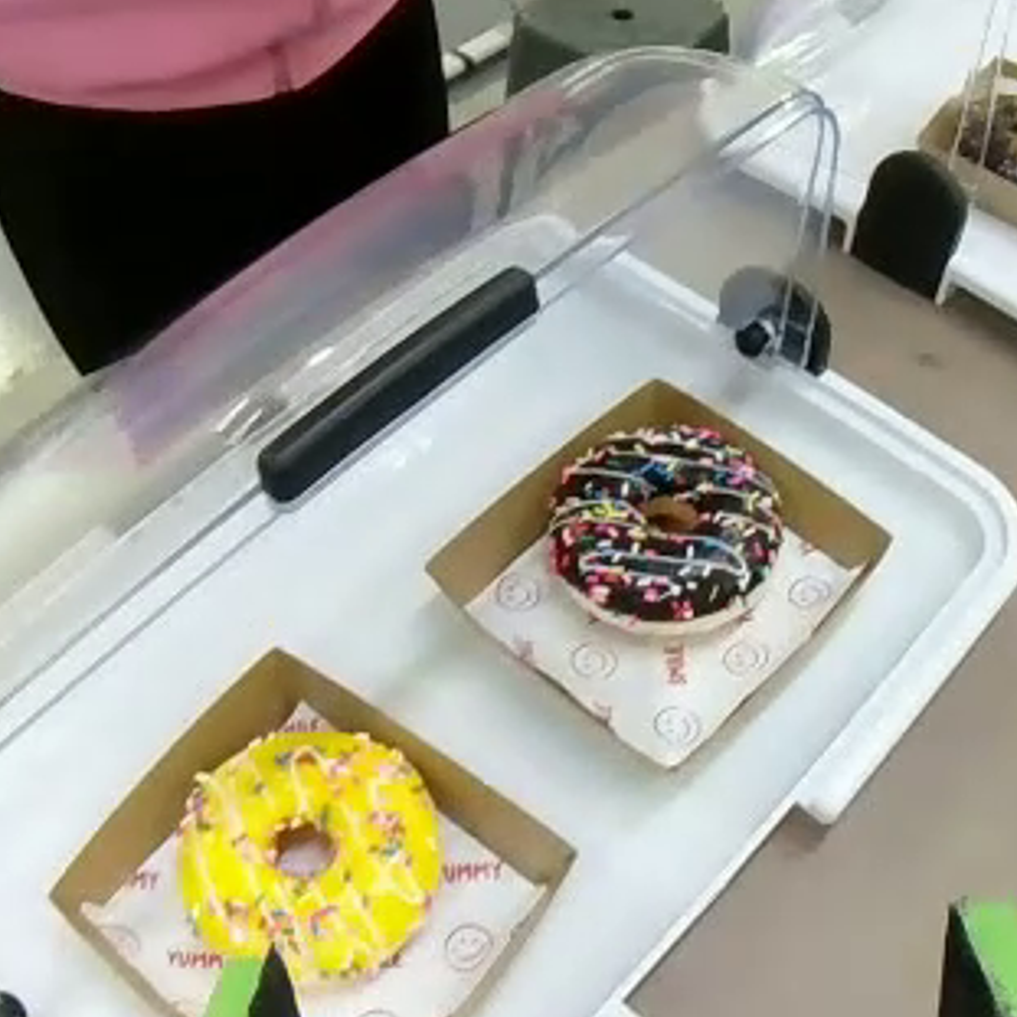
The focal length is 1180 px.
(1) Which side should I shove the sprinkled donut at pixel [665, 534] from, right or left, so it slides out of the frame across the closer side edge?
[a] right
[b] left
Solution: [b] left
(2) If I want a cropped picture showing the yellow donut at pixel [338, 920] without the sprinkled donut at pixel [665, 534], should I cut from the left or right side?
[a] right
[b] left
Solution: [a] right
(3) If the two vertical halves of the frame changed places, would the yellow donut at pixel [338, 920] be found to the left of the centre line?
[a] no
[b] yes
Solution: [a] no
